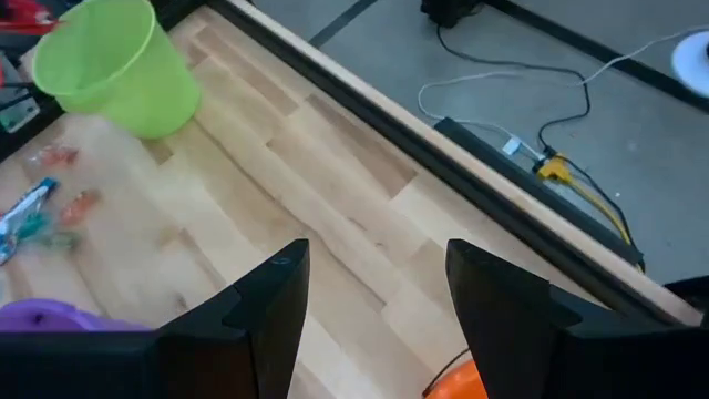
**Question:** Would you say the purple bucket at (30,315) is left or right of the gripper?
(A) right
(B) left
**Answer:** (B) left

**Question:** Moving forward 7 cm along where it's aimed, does the hand stay short of the purple bucket?
(A) No
(B) Yes
**Answer:** (B) Yes

**Question:** Using the camera on my hand, how far up or down is the purple bucket from where I point?
(A) down by 11.5 cm
(B) up by 11.5 cm
**Answer:** (A) down by 11.5 cm

